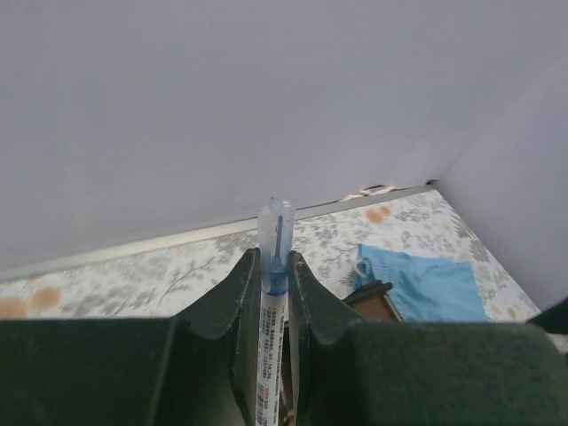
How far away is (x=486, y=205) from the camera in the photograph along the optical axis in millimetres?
802

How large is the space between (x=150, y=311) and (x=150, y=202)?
0.14 metres

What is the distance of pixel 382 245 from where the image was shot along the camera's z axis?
66.7 cm

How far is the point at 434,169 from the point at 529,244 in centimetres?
25.9

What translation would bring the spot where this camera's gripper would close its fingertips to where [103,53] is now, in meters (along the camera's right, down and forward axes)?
(-0.146, -0.156, 0.142)

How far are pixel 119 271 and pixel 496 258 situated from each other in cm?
79.7

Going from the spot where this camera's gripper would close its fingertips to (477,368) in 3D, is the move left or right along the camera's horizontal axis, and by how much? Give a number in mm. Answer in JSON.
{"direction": "right", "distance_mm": 19}

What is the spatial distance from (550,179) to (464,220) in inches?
7.93

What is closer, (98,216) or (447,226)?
(98,216)

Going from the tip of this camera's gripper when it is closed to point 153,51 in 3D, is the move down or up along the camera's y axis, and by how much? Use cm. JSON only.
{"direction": "up", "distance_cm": 16.6}

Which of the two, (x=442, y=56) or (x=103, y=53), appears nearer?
(x=103, y=53)

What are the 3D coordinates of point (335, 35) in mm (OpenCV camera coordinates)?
(67, -206, 393)

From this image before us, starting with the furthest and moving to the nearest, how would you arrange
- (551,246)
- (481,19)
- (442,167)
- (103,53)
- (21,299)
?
(442,167), (551,246), (481,19), (21,299), (103,53)

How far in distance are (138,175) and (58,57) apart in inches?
6.66

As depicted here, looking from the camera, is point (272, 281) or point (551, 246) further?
point (551, 246)

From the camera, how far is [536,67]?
65.4 centimetres

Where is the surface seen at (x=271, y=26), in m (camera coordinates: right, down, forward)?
(-0.006, -0.190, 0.346)

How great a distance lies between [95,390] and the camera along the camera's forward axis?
30 millimetres

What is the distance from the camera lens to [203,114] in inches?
15.84

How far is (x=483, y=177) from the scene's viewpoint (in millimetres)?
801

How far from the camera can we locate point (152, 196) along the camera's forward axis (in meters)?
0.47

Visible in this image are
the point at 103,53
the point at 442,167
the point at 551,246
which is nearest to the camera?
the point at 103,53

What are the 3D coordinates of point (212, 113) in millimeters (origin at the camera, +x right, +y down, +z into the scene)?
(-76, -121, 407)

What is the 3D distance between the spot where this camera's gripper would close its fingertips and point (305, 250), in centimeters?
45.1

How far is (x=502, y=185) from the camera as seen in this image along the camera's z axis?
768mm

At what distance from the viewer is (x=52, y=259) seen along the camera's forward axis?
0.45 metres

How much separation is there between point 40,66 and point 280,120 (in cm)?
27.8
